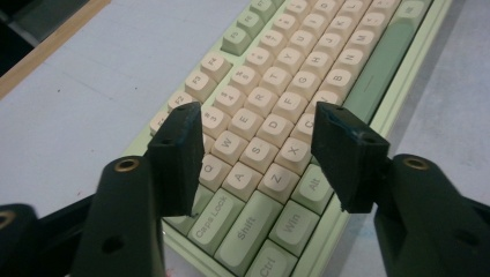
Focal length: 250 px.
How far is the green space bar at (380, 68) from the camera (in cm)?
15.5
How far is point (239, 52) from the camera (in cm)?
18.8
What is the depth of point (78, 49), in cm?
31.2
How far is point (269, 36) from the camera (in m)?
0.183
